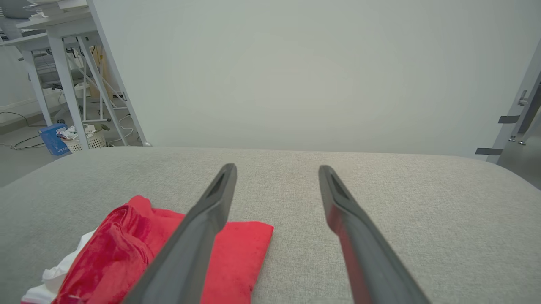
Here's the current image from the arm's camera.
Q: Quick one: depth of the spot at x=472, y=106?
A: 497 mm
Q: what depth is the spot at x=181, y=69 at
A: 668 mm
Q: What is the distance between the camera and the spot at x=47, y=289?
A: 189 mm
Q: From this vantage point, how far off is the spot at x=339, y=52?
A: 521 mm
